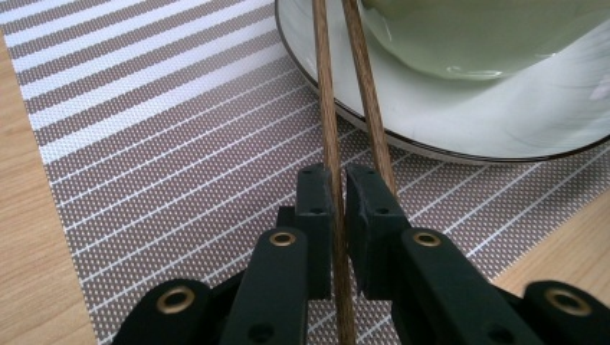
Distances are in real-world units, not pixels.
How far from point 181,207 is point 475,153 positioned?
13.2cm

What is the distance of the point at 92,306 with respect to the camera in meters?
0.121

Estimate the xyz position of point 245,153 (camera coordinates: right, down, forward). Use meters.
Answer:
(-0.029, -0.010, 0.151)

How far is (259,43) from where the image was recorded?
184mm

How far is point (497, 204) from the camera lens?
14.1cm

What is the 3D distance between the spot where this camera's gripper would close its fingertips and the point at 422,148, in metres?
0.039

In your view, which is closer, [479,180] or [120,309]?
[120,309]

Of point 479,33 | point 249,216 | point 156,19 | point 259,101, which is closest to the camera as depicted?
point 479,33

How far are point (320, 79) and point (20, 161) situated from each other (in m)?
0.147

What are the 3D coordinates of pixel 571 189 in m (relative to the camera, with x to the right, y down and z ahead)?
(0.124, 0.007, 0.145)

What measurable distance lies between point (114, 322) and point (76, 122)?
102 millimetres

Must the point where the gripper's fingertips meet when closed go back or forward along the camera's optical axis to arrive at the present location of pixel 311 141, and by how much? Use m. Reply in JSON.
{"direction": "forward", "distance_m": 0.041}

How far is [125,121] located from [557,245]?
0.210m

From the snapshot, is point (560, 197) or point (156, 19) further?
point (156, 19)

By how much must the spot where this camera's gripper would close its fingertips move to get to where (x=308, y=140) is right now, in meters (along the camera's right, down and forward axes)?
(-0.008, -0.024, 0.041)

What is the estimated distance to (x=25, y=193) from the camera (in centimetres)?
14.1

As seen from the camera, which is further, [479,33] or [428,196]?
[428,196]

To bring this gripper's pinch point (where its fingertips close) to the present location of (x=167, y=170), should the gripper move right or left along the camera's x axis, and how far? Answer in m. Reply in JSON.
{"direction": "left", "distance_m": 0.075}

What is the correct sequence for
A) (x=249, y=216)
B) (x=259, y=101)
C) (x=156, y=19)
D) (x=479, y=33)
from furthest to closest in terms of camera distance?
(x=156, y=19) → (x=259, y=101) → (x=249, y=216) → (x=479, y=33)

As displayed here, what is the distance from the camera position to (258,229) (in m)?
0.135

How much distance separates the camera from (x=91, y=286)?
12.4 cm

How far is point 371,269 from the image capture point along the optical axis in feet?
0.223

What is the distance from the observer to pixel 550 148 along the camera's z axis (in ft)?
0.408

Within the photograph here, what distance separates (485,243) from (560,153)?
4.5 cm

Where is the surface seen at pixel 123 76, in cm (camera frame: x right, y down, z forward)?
(-10.1, -5.3, 17.2)

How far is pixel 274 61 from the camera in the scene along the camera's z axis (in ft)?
0.583

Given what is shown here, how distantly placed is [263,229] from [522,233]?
11.3 cm
